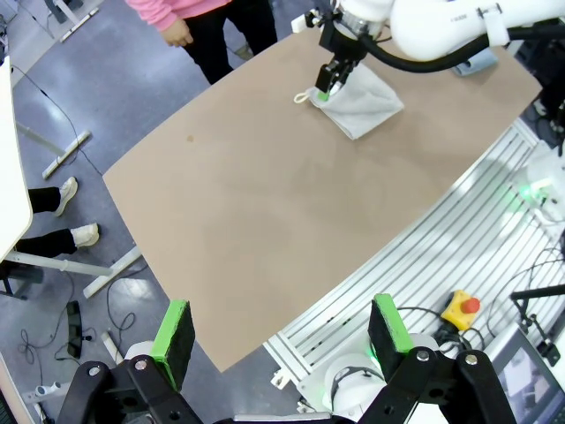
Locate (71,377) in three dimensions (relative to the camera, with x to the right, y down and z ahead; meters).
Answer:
(-1.316, 1.000, 1.530)

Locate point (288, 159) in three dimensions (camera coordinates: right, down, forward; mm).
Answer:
(15, -133, 724)

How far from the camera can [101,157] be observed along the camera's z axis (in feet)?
6.076

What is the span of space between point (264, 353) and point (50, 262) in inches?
43.00

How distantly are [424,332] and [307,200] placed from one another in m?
0.442

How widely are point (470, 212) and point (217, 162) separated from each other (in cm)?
67.6

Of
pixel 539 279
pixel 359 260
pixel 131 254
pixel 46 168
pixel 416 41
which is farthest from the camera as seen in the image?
pixel 46 168

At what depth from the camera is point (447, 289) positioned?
29.00 inches

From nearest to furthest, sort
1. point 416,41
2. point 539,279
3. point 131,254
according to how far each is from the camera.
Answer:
point 416,41
point 539,279
point 131,254

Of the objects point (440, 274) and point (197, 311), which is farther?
point (440, 274)

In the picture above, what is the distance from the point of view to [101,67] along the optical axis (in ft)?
6.827

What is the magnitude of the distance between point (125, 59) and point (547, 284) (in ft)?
9.112

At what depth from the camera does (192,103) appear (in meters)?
0.798

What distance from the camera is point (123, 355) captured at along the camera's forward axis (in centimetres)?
154.0

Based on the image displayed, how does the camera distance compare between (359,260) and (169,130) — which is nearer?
(359,260)

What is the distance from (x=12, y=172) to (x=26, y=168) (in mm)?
1542

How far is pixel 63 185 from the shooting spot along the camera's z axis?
1.770 metres

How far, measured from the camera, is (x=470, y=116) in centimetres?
69.5

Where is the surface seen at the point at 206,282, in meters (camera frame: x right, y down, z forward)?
(-0.165, 0.140, 0.678)

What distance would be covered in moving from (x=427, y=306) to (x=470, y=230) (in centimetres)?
23.4

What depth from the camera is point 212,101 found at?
791mm

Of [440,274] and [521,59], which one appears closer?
[440,274]

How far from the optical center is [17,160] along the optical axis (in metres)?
0.874
